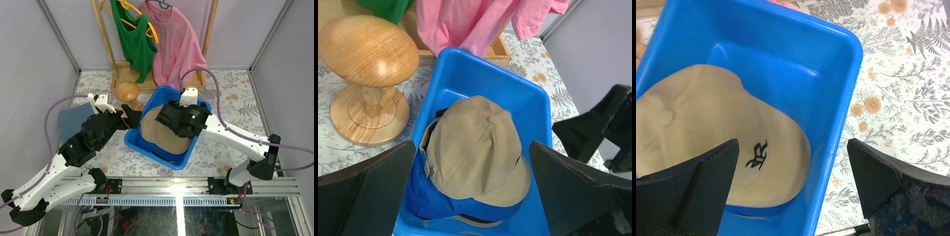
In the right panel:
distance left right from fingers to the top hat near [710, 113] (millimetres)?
Left 90 millimetres.
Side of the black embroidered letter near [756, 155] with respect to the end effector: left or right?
Left.
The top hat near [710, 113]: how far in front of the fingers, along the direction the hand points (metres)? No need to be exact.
0.05 metres.
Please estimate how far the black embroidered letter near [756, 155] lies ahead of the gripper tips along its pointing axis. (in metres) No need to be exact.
0.04 metres.
